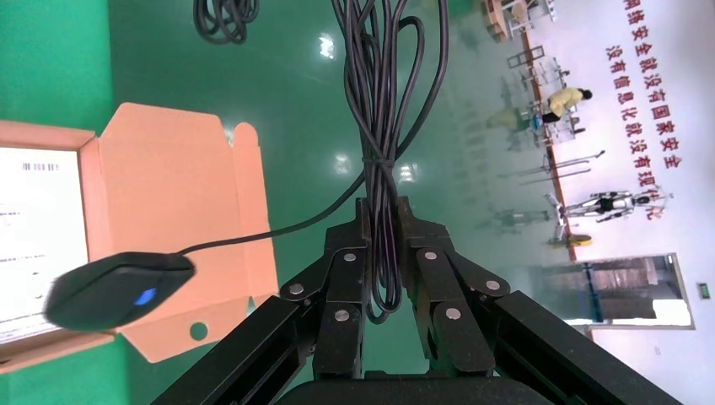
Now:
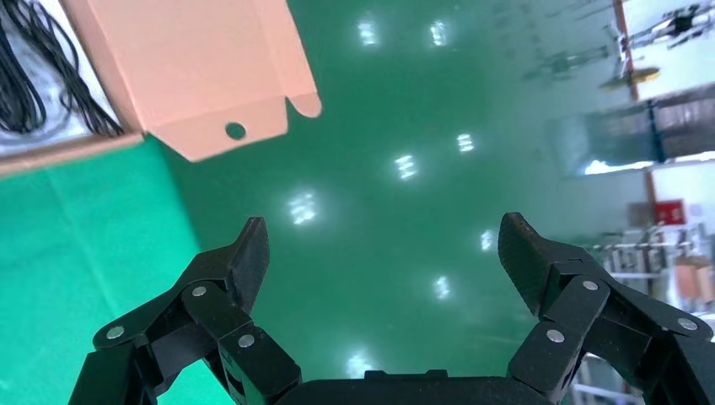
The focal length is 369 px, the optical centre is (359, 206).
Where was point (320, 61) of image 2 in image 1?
[287, 263]
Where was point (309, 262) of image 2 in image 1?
out of view
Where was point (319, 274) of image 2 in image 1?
out of view
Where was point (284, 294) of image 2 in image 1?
out of view
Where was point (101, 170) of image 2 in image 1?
[62, 366]
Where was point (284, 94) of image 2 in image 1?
[249, 294]
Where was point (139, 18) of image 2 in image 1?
[142, 237]
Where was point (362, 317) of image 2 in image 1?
out of view
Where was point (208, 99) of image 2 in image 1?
[181, 303]
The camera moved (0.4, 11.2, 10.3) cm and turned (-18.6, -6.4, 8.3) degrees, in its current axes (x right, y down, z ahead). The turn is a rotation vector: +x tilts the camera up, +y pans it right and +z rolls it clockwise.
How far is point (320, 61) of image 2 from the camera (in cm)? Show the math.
Same point in image 1: (287, 263)
Lens distortion: small
With the camera's turn undone = (287, 263) rotated by (18.6, 6.4, -8.3) degrees = (329, 149)
Disparity in y = 149 - 61 = 88 px
Pixels from centre = 149 - 206 = -57 px
Depth = (focal length * move down - pixels from centre * move ahead) / disparity = (369 * 11.2 - (-57) * 10.3) / 88 = (4132.8 - (-587.1)) / 88 = 4719.9 / 88 = 53.6 cm
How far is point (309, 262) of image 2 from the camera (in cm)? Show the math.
Same point in image 1: out of view, so can't triangulate
Depth by eye ≈ 51.6 cm
